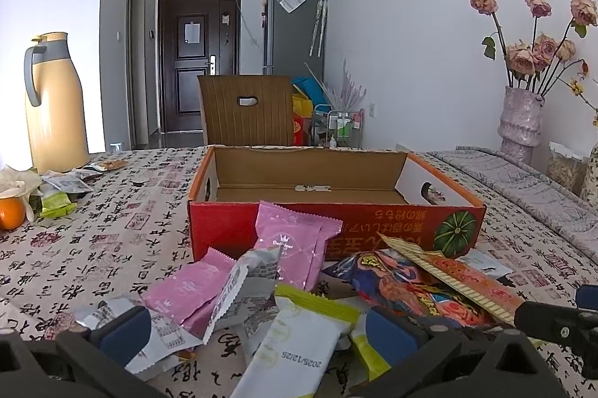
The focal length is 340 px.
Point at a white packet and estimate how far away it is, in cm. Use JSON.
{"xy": [287, 369], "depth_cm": 17.6}
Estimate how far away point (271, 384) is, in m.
0.17
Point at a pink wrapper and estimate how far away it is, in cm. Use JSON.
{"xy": [301, 236], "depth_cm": 28.8}
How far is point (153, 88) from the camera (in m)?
4.14
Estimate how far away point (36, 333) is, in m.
0.23
